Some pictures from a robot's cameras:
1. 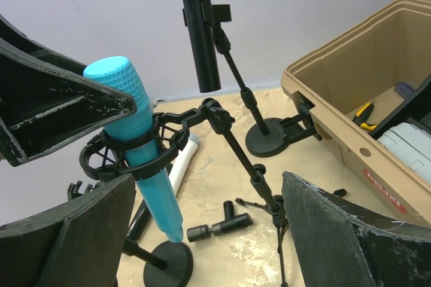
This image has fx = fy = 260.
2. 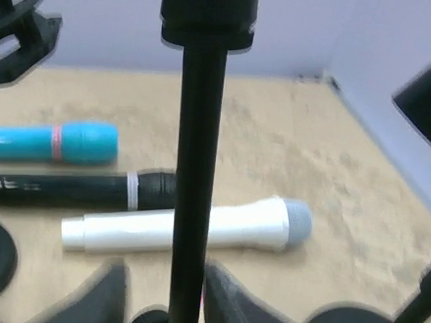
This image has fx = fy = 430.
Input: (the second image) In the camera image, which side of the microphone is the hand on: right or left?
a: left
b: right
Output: b
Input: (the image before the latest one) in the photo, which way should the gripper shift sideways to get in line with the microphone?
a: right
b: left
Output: b
